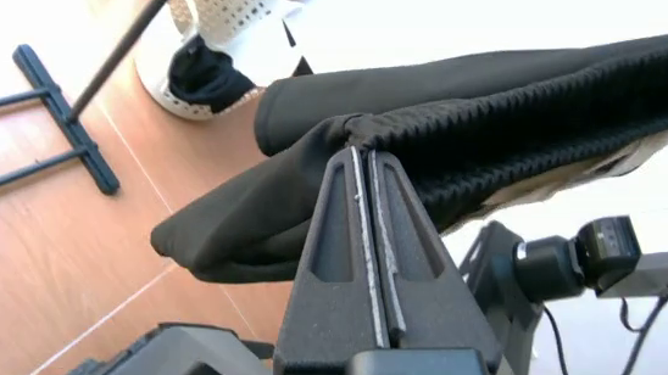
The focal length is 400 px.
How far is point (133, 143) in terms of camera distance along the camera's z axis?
1130mm

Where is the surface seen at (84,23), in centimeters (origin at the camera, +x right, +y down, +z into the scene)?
(-72.2, -47.5, 112.5)

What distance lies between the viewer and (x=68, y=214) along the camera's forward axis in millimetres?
958

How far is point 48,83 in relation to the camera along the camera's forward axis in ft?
3.208

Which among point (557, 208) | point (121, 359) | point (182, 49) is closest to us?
point (121, 359)

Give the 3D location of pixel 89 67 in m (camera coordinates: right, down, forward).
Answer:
(-0.686, -0.338, 1.095)

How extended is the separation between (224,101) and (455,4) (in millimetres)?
824

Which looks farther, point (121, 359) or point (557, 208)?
point (557, 208)

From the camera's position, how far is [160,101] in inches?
47.10

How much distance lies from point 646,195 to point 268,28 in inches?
51.33

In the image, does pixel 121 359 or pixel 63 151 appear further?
pixel 63 151

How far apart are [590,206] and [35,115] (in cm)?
164.0

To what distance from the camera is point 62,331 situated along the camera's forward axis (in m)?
0.878

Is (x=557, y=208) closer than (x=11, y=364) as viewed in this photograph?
No

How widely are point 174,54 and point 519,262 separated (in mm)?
875

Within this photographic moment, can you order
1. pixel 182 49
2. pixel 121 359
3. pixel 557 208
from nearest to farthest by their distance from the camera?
pixel 121 359, pixel 182 49, pixel 557 208

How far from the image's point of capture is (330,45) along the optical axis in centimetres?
158.2

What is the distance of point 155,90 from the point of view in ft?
3.821

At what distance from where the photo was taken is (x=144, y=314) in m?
1.016

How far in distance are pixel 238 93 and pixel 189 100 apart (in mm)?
130

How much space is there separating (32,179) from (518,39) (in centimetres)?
141.8

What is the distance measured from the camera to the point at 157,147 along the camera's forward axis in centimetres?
118.1

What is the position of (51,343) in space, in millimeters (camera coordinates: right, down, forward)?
(-613, 341, 856)
